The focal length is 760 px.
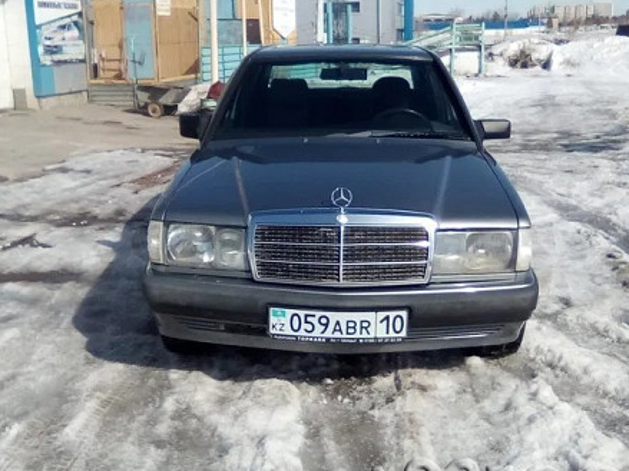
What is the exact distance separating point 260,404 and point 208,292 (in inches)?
22.6

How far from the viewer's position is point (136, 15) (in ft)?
55.4

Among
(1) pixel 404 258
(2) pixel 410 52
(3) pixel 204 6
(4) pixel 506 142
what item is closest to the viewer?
(1) pixel 404 258

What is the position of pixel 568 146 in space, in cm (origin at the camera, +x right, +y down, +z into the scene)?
(377, -132, 1131)

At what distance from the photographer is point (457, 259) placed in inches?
136

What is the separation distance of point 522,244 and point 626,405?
89 centimetres

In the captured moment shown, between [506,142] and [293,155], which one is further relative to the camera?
[506,142]

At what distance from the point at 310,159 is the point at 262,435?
1515mm

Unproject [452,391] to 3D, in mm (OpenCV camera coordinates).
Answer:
(662, 750, 3693)

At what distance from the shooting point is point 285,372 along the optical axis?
3.90 meters

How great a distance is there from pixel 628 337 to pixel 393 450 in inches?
71.5

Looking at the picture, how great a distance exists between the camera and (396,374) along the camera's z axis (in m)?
3.89

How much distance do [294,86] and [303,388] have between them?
2103 mm

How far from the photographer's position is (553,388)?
372cm

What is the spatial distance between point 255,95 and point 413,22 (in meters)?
47.6

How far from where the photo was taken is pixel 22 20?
579 inches

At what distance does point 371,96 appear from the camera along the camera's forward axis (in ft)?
16.1

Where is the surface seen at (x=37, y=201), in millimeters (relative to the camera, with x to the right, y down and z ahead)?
(-2819, -352, 7796)

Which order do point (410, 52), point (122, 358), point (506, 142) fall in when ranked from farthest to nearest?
point (506, 142) > point (410, 52) > point (122, 358)

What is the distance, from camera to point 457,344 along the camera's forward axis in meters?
3.55

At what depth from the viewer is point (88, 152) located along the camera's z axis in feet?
35.8

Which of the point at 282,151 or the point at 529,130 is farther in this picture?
the point at 529,130
